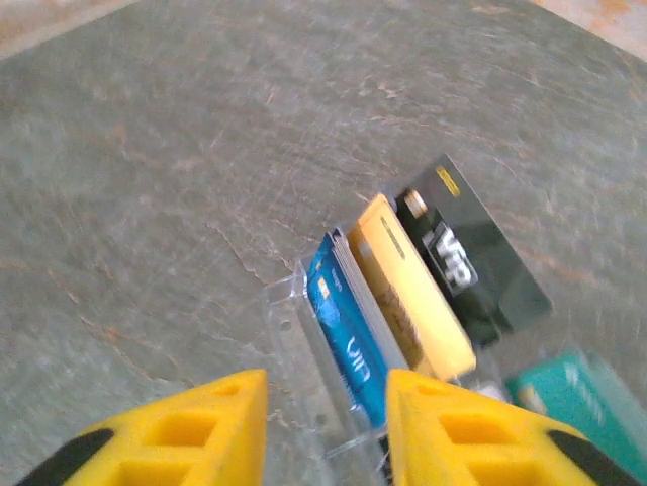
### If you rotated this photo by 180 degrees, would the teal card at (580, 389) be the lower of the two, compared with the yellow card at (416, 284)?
No

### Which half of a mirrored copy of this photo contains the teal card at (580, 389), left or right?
Left

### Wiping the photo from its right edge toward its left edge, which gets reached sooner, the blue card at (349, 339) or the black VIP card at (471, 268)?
The black VIP card

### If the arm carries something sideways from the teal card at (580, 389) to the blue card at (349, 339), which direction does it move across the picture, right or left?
Left

